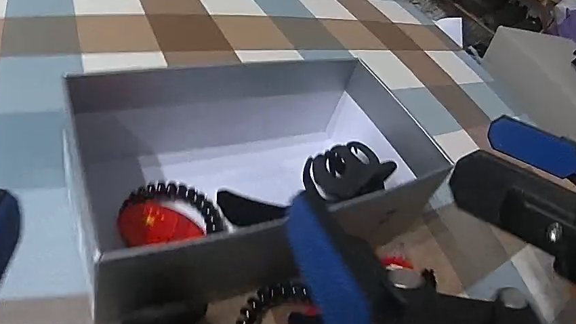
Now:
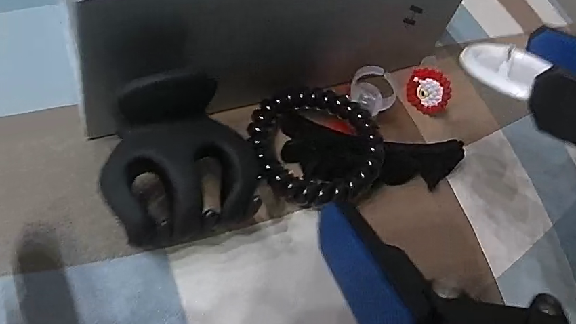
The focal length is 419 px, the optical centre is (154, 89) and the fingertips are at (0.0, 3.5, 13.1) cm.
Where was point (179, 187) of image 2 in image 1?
out of view
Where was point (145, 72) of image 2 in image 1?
[147, 304]
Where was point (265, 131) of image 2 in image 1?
out of view
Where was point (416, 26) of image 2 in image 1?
[390, 221]
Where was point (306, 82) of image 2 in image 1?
[288, 276]
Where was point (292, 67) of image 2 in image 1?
[275, 268]
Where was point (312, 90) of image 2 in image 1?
[292, 284]
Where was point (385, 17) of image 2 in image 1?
[362, 224]
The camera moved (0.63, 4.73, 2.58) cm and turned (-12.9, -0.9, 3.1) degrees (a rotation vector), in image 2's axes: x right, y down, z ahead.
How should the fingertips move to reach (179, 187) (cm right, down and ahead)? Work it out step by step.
Match in image 1: out of view, so can't triangulate
Estimated depth: about 11.2 cm
Right of the camera = (x - centre x) * depth / focal length = (179 - 154) * 11.2 / 419 = 0.7 cm
Down from the camera = (y - centre y) * depth / focal length = (187 - 89) * 11.2 / 419 = 2.6 cm
Offset = (right, down, depth) - fingertips = (0.7, 2.6, 11.2) - (0.0, 3.5, 13.1) = (0.7, -0.9, -1.9) cm
Between the fingers? maybe
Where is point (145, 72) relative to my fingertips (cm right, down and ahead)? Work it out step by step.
Match in image 1: (147, 304)
Lens distortion: too large to triangulate
Estimated depth: about 13.6 cm
Right of the camera = (x - centre x) * depth / focal length = (145 - 154) * 13.6 / 419 = -0.3 cm
Down from the camera = (y - centre y) * depth / focal length = (72 - 89) * 13.6 / 419 = -0.6 cm
Offset = (right, down, depth) - fingertips = (-0.3, -0.6, 13.6) - (0.0, 3.5, 13.1) = (-0.3, -4.1, 0.5) cm
Between the fingers? no
